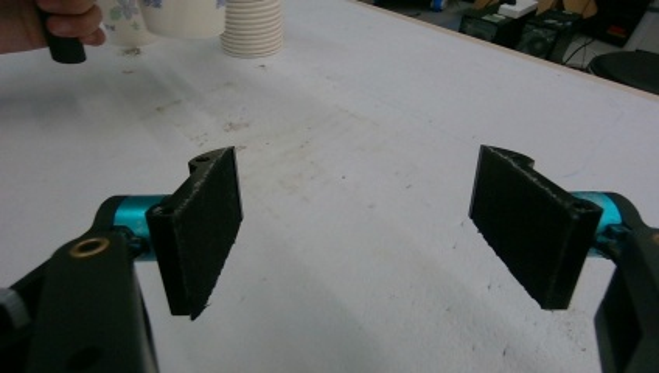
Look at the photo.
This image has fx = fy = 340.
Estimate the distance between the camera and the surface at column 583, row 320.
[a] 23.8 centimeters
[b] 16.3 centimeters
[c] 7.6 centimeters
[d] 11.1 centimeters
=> b
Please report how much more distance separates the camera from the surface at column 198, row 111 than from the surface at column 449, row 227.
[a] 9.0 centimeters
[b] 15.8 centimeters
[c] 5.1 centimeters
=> a
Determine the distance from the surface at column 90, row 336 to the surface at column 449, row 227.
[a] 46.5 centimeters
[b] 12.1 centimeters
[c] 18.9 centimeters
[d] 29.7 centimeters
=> c
